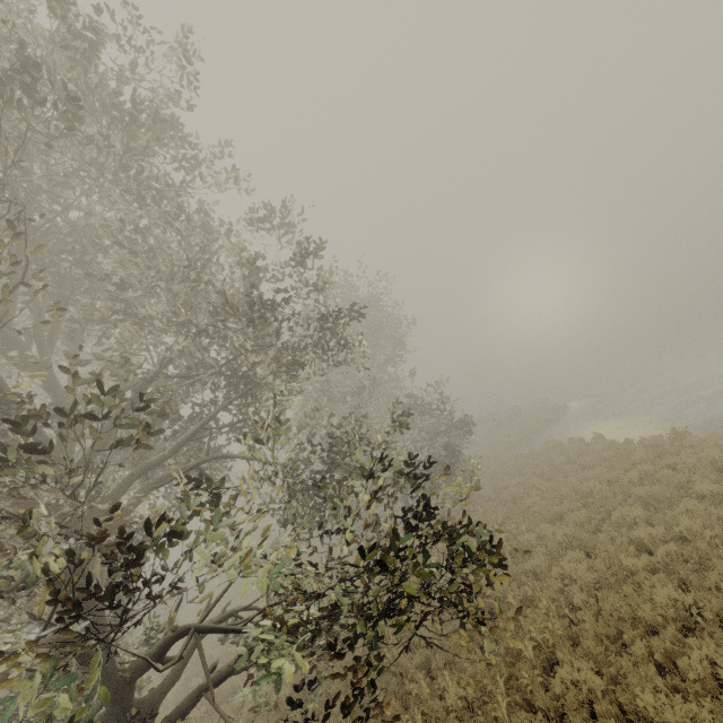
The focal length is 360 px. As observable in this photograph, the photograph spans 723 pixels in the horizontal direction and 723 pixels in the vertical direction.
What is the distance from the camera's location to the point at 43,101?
457 centimetres

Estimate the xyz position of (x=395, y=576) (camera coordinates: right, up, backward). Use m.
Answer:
(0.44, -2.74, -4.61)

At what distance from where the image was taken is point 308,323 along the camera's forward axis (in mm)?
8938

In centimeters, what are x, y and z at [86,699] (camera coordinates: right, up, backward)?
(-222, -273, -291)

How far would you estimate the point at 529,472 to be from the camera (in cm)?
1958

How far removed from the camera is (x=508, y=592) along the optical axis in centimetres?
873

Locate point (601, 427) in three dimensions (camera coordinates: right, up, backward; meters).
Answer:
(15.12, -4.16, -22.77)

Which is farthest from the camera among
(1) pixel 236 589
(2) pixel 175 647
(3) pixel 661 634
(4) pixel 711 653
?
(1) pixel 236 589

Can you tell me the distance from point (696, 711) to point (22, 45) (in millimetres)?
11596

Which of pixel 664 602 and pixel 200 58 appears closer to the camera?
pixel 200 58

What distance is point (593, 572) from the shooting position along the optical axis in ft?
26.1

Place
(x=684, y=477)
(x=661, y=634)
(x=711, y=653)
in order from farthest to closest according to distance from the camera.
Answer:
1. (x=684, y=477)
2. (x=661, y=634)
3. (x=711, y=653)

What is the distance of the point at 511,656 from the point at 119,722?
696cm

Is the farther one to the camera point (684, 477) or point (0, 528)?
point (684, 477)

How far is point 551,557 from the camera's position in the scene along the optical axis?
32.0ft

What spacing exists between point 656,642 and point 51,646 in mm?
8835

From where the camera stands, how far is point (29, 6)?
4.12 m

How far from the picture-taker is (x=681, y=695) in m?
5.23

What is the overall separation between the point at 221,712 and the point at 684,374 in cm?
3363

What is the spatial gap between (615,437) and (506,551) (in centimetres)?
1232
